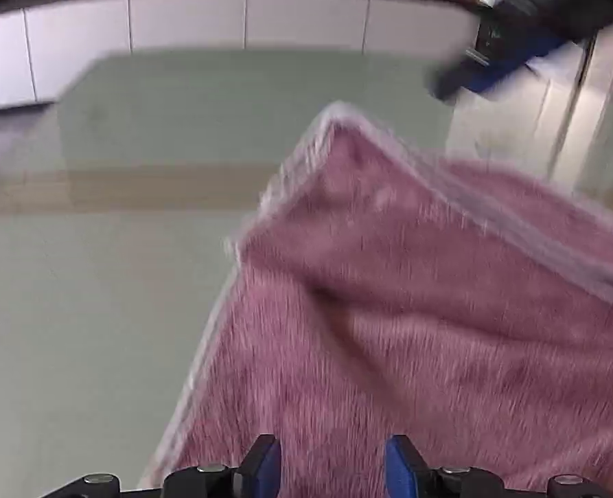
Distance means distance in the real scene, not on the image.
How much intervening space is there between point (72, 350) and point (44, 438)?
0.046m

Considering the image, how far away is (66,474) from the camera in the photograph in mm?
162

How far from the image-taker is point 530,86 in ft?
1.892

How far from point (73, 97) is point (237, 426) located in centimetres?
40.8

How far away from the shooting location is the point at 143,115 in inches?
16.06

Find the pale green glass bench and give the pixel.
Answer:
[53, 277]

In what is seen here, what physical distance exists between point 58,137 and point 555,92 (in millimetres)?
564

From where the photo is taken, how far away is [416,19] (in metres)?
1.564

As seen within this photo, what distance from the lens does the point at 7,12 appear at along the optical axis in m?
1.413

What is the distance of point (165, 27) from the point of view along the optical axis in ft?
5.041

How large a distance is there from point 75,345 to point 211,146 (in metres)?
0.194

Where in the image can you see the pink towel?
(466, 332)

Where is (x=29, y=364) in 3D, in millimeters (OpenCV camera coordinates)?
(-124, 47, 201)

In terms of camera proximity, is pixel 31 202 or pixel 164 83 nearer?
pixel 31 202

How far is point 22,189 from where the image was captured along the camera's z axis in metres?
0.316

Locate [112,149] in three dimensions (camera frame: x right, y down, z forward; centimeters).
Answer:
(-14.4, -7.7, 35.9)

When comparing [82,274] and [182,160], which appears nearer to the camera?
[82,274]

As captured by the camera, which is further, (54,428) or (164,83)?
(164,83)

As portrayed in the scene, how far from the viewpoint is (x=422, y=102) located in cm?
47.1
